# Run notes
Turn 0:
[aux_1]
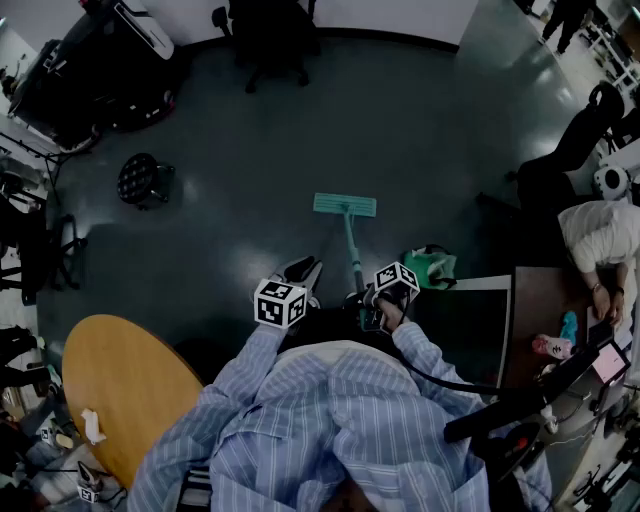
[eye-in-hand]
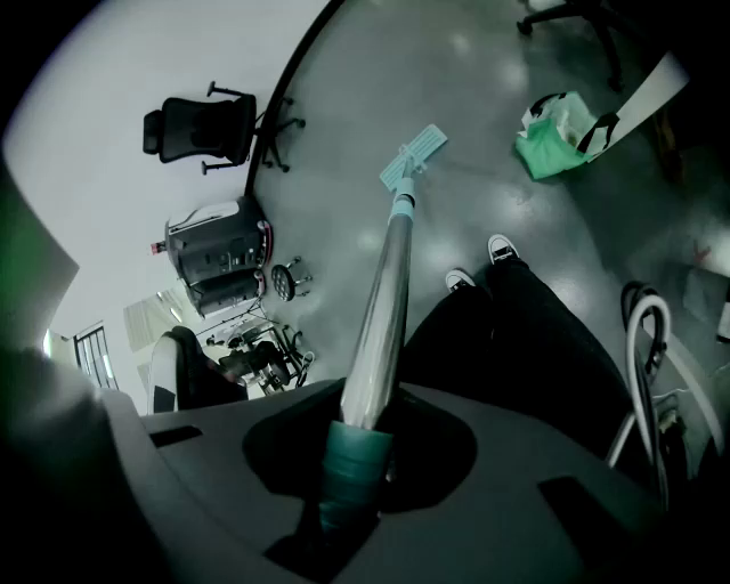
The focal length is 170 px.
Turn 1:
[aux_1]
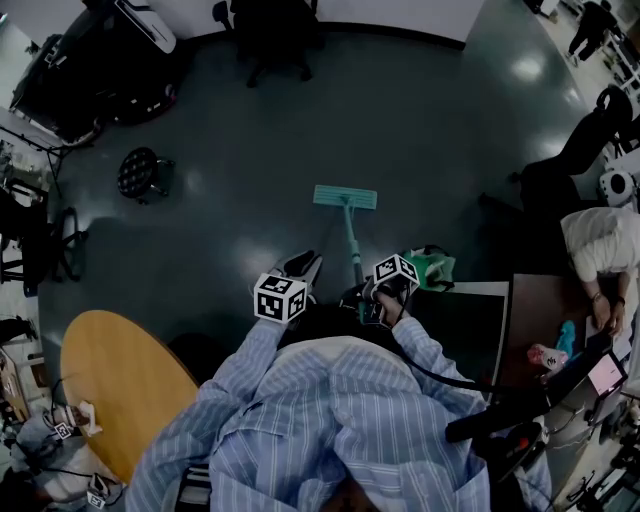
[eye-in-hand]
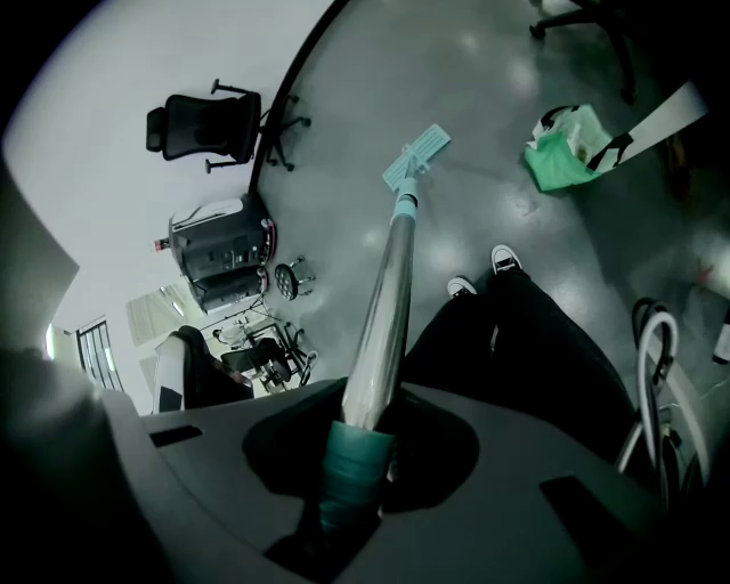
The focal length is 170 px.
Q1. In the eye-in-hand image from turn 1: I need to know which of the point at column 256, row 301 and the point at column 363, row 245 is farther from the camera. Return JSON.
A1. {"value": "point at column 256, row 301"}

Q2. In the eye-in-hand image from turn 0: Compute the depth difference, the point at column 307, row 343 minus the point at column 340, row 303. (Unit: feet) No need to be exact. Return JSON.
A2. {"value_ft": 2}

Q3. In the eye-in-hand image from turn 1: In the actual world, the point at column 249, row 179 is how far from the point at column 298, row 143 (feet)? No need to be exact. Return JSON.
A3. {"value_ft": 3}

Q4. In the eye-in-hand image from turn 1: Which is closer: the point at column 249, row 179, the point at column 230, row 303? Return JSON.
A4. {"value": "point at column 249, row 179"}

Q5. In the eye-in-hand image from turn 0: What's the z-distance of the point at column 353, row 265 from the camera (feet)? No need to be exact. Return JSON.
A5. {"value_ft": 4}

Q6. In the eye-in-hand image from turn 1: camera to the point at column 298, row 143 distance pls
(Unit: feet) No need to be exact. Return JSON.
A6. {"value_ft": 3}

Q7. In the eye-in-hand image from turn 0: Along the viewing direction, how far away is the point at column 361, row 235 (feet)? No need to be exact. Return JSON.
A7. {"value_ft": 3}

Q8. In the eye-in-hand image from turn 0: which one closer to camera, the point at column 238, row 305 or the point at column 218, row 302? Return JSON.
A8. {"value": "point at column 218, row 302"}

